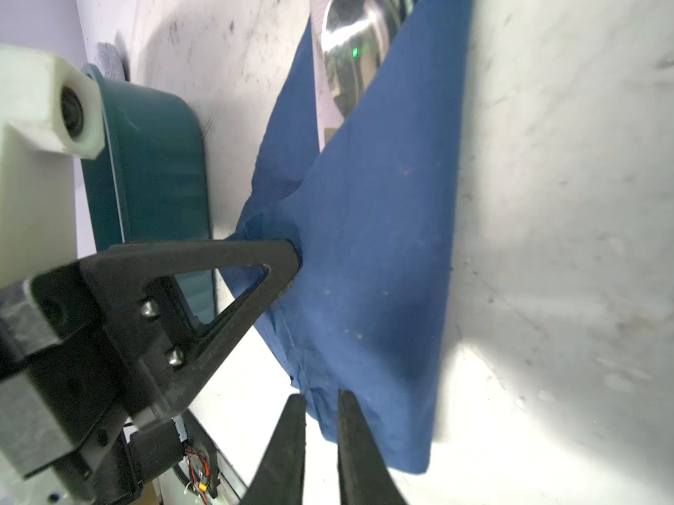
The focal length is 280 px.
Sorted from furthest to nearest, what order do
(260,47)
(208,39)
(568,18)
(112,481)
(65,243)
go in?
(112,481) → (208,39) → (260,47) → (65,243) → (568,18)

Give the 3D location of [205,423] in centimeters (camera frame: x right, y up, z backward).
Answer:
(-16.2, -19.7, -34.1)

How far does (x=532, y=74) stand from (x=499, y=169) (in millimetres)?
24

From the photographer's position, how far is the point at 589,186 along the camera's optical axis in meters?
0.079

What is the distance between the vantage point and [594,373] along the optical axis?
0.087m

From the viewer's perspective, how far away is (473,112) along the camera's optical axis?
3.62 inches

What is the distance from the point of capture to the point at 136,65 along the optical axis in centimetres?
29.8

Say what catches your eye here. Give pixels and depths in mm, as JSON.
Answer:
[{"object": "dark teal tray", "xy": [154, 153], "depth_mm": 186}]

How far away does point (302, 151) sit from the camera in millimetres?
140

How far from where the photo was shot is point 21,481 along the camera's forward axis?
74mm

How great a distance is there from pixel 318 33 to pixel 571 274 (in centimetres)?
12.8

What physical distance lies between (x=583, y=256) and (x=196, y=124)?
243 millimetres

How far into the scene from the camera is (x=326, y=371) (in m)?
0.136

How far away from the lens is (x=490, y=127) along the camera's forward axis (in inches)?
3.54

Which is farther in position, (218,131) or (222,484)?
(222,484)

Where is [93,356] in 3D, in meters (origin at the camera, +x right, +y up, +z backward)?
(-0.086, -0.034, -0.094)

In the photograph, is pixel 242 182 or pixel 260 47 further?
pixel 242 182

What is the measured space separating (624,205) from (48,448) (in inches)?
6.55
